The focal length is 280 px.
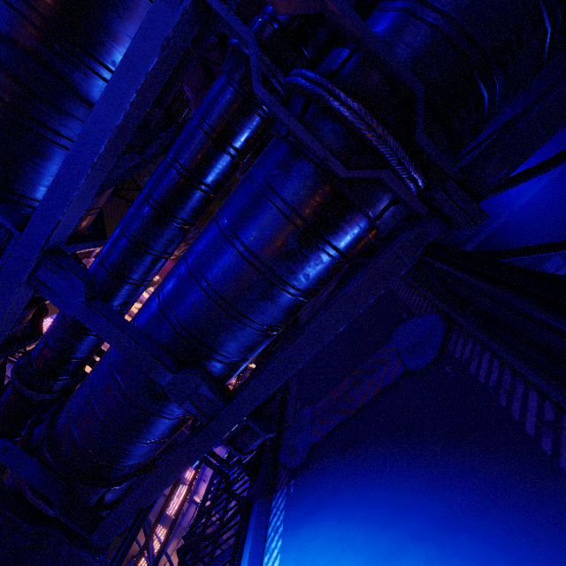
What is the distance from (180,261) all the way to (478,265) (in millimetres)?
2427

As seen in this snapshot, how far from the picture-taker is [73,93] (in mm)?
2232

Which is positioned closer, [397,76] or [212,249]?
[397,76]

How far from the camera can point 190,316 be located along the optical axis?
259cm

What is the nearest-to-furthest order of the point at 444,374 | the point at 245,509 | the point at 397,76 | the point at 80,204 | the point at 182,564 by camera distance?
1. the point at 397,76
2. the point at 80,204
3. the point at 444,374
4. the point at 245,509
5. the point at 182,564

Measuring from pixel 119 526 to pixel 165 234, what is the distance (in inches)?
126

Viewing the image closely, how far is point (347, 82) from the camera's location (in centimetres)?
197

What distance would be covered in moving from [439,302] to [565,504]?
238 cm

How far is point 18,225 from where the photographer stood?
7.48 ft

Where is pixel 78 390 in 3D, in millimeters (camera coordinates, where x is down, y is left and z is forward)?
(1277, 2433, 3363)

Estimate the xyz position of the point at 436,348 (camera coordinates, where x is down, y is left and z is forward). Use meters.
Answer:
(0.76, -1.77, 3.27)

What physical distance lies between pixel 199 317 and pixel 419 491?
2.34 m

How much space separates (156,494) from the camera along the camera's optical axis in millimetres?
2846

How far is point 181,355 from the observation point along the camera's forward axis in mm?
2711

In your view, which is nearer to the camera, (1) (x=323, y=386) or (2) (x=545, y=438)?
(2) (x=545, y=438)

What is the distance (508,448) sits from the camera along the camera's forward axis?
2.02m

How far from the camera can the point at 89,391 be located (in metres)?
3.15

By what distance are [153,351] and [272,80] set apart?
2681 millimetres

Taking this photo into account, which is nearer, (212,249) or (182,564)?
(212,249)

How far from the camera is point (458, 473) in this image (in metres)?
2.16

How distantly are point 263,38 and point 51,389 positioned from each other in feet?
16.6

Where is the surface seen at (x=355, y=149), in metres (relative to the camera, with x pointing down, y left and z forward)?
(-0.96, -0.52, 2.03)

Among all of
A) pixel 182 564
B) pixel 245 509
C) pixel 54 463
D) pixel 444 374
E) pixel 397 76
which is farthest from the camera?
pixel 182 564
